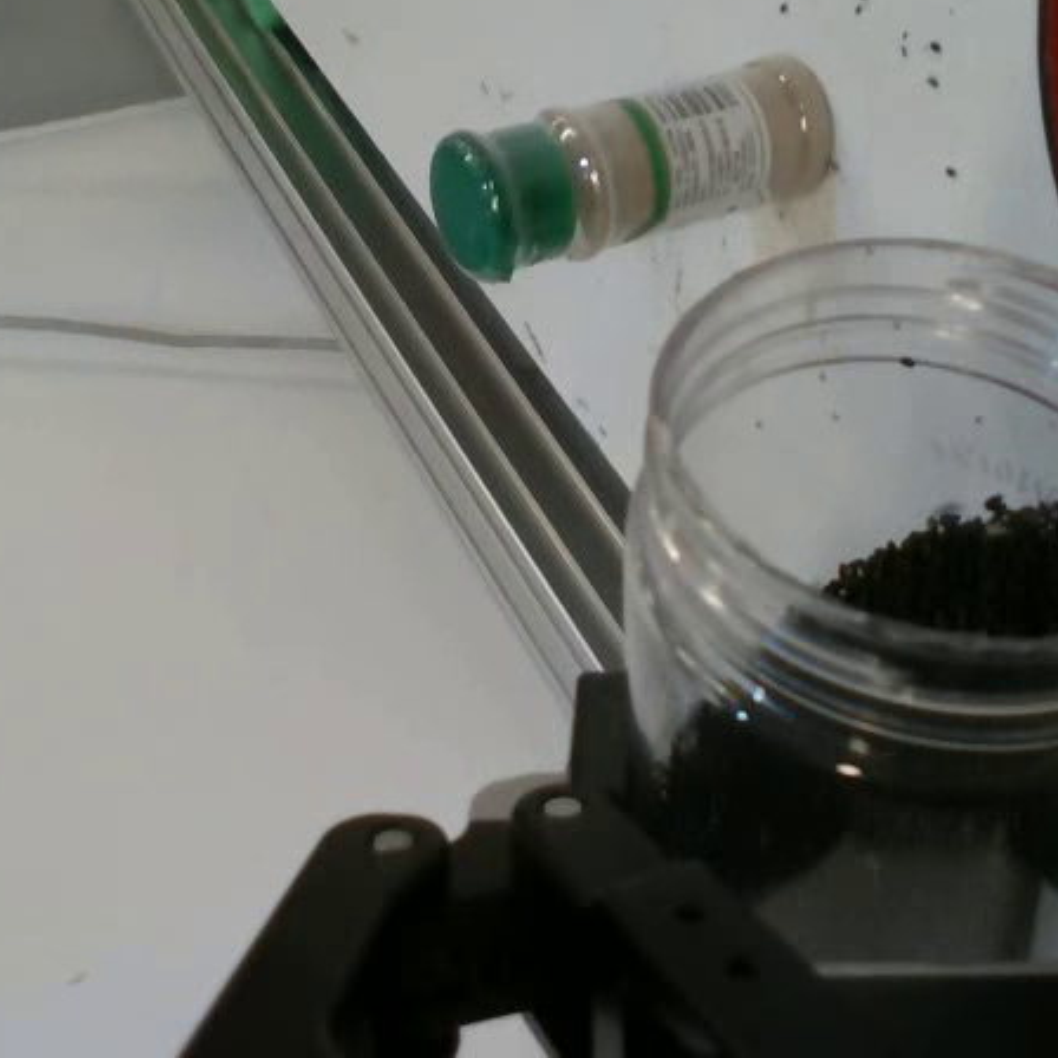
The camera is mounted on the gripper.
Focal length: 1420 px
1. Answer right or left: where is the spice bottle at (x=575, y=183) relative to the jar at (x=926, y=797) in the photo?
left
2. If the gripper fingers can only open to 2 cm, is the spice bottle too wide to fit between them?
yes
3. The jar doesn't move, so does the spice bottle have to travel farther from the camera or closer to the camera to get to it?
closer
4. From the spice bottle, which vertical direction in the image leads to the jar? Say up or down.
down
